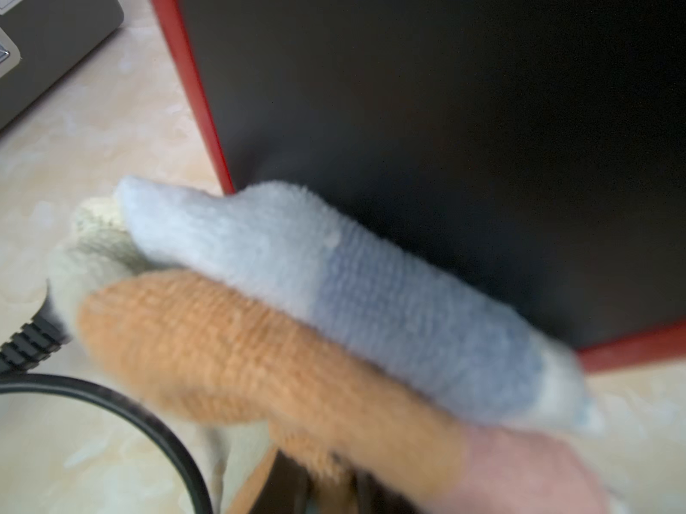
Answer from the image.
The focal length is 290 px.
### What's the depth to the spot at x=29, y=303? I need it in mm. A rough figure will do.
It's roughly 153 millimeters from the lens.

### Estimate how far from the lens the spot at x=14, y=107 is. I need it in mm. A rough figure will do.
Roughly 192 millimeters.

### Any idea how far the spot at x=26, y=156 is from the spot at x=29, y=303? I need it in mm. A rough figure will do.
Close to 110 millimeters.

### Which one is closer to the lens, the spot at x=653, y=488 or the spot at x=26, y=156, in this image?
Closer: the spot at x=653, y=488

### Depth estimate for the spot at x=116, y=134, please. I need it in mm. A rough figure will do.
204 millimeters.

